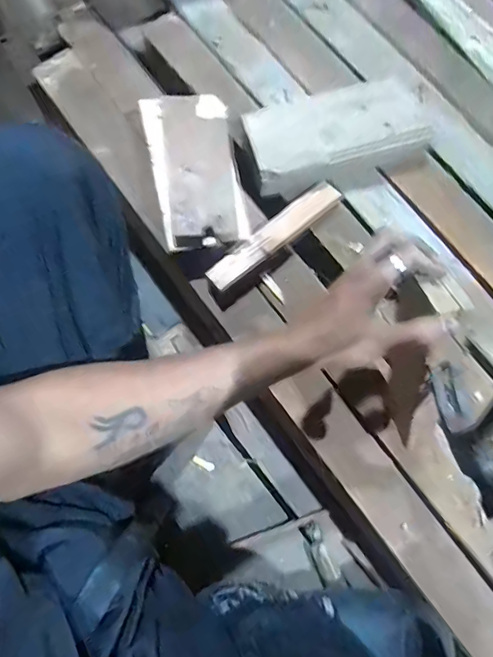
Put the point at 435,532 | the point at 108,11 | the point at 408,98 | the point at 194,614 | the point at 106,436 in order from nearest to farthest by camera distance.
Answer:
the point at 106,436, the point at 194,614, the point at 435,532, the point at 408,98, the point at 108,11

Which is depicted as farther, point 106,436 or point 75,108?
point 75,108

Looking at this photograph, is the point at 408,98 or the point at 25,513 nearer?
the point at 25,513

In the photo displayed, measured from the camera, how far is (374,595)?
0.564 m

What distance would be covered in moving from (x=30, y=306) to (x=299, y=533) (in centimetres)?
50.5

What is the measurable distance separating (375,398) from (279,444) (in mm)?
143

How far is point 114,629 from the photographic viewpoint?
31.3 centimetres

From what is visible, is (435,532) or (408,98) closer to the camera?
(435,532)

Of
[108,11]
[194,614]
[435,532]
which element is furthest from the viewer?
[108,11]

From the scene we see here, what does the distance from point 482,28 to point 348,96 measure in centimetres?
42.2

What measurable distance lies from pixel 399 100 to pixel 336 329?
0.398m

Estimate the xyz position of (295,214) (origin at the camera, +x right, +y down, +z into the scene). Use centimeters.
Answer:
(6.6, -15.5, 57.7)

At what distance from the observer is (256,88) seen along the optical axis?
0.631 metres

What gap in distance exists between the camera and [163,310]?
2.228ft

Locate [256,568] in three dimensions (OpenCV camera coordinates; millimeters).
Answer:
(15, 352, 624)

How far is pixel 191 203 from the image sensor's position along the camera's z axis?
0.532 meters

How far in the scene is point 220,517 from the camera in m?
0.646

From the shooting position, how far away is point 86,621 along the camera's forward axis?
312mm

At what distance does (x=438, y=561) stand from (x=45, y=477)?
48.3 centimetres

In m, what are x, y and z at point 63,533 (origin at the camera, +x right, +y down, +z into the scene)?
(-0.145, 0.162, 0.337)

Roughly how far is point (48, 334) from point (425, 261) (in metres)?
0.323

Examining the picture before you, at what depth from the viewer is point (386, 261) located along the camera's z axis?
0.366 metres

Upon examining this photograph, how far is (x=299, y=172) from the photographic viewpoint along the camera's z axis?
0.578 m
